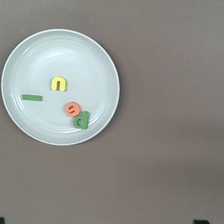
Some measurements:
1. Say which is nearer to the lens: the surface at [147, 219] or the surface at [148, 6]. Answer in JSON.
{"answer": "surface at [148, 6]"}
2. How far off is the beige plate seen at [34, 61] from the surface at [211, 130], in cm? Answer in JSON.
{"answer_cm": 34}
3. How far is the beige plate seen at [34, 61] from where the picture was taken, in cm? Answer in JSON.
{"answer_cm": 55}
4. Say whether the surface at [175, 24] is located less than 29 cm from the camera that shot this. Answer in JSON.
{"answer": false}
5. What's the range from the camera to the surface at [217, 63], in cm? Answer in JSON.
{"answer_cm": 56}
